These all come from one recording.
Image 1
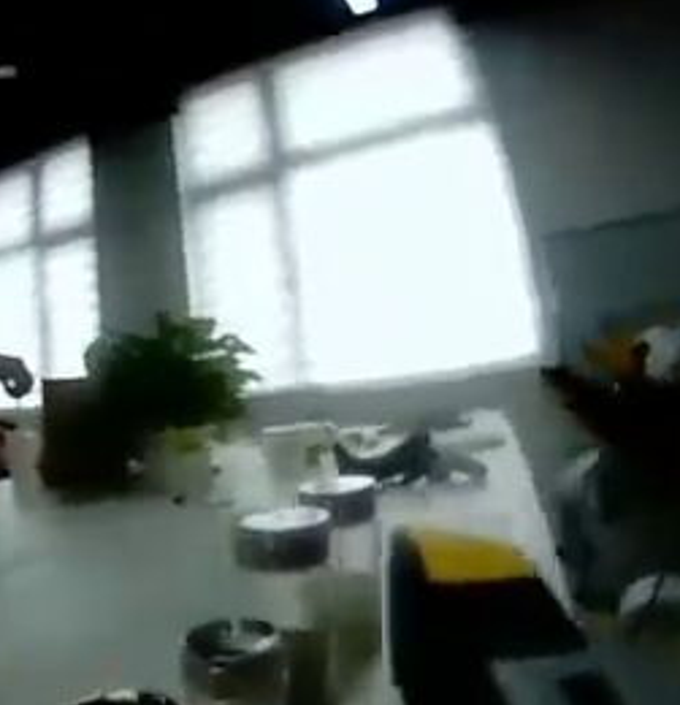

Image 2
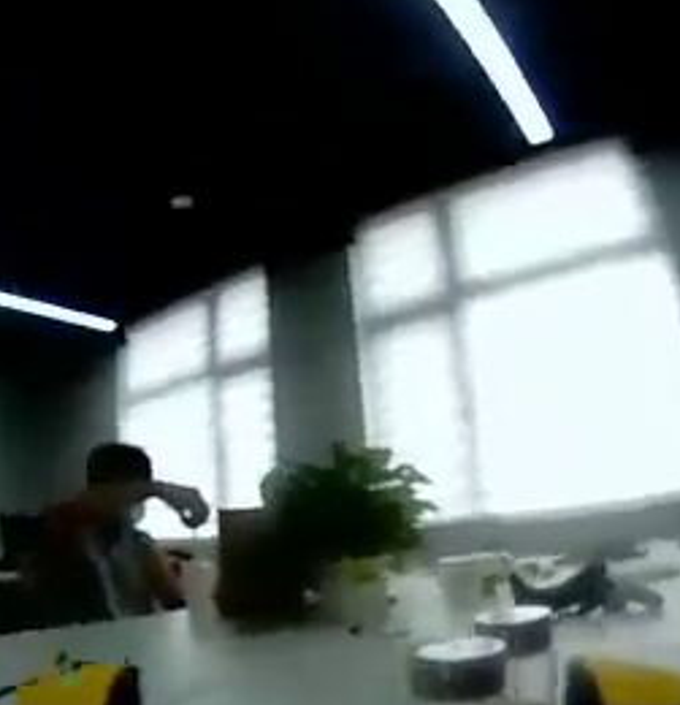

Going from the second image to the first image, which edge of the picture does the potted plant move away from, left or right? right
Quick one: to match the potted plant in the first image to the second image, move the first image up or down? down
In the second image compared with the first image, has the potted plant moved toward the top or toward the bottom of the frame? toward the bottom
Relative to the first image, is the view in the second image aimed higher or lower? higher
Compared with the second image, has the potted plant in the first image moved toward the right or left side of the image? left
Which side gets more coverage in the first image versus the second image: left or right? right
